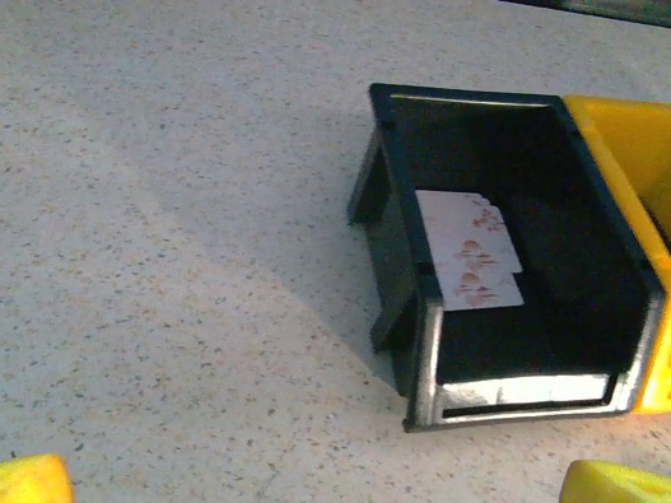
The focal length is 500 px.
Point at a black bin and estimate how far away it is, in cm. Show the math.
Position in the image: (390, 274)
Endpoints: (371, 259), (634, 238)
Span in the image = sqrt((634 - 371)^2 + (259 - 238)^2) = 264 px
True span ≈ 13.5 cm
Depth = focal length * true span / span in the image = 500 * 13.5 / 264 = 25.6 cm
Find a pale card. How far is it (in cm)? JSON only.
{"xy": [467, 248], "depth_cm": 31.7}
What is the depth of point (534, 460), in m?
0.259
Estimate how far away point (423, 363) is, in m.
0.216
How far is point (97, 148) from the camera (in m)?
0.327
